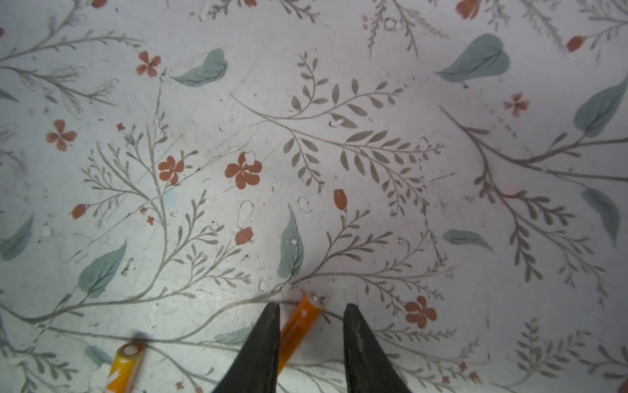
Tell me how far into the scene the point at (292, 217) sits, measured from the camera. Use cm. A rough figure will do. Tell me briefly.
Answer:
The camera sees the point at (292, 217) at a depth of 11 centimetres.
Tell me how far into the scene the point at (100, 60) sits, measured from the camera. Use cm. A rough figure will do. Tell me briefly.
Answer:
The camera sees the point at (100, 60) at a depth of 11 centimetres.
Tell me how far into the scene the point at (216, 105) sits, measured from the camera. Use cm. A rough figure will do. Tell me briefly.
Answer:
The camera sees the point at (216, 105) at a depth of 11 centimetres.
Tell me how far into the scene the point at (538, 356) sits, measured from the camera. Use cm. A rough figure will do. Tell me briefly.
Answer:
The camera sees the point at (538, 356) at a depth of 10 centimetres.
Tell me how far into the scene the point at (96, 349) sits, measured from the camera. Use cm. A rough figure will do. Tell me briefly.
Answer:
The camera sees the point at (96, 349) at a depth of 11 centimetres.
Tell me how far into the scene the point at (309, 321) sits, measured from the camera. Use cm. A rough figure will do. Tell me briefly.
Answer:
The camera sees the point at (309, 321) at a depth of 10 centimetres.
